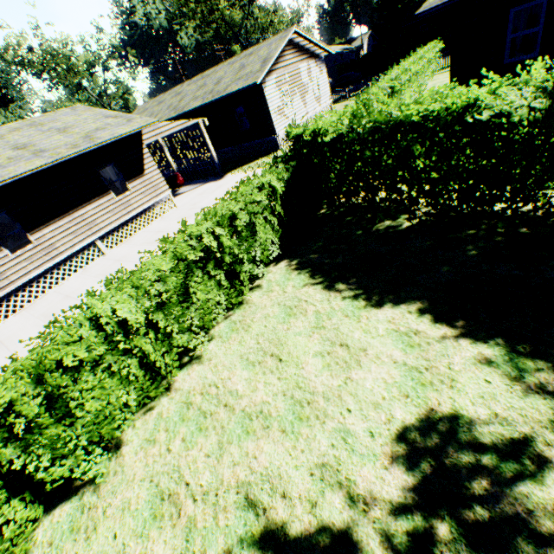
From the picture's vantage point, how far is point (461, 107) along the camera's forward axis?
515 centimetres

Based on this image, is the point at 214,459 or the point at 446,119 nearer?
the point at 214,459

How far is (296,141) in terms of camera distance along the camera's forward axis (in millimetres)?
8469

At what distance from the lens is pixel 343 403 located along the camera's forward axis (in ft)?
14.2

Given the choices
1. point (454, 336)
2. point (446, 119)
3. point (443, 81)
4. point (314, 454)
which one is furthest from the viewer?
point (443, 81)

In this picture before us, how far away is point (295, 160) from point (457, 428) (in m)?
7.31

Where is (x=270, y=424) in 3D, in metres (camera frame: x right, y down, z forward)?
(-0.10, 2.36, 4.43)

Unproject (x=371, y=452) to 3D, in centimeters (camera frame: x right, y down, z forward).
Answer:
(126, 234, 369)

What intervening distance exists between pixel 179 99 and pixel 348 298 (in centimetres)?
2617

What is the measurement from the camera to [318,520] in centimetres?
331

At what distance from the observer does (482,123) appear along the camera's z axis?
5.00m

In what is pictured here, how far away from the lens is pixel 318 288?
22.0 ft

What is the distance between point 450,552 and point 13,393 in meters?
5.36

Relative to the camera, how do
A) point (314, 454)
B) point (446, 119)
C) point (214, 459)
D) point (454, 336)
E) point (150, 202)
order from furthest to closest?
point (150, 202)
point (446, 119)
point (454, 336)
point (214, 459)
point (314, 454)

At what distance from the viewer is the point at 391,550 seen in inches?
115

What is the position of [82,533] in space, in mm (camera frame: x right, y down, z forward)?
(-2836, 3746, 4043)

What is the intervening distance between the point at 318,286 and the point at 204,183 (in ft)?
54.0

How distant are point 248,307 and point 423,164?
537 centimetres

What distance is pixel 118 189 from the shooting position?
19156mm

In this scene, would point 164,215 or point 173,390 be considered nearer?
point 173,390

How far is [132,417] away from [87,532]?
4.98 ft

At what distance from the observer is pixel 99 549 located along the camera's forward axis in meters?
3.81

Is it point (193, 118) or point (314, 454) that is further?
point (193, 118)
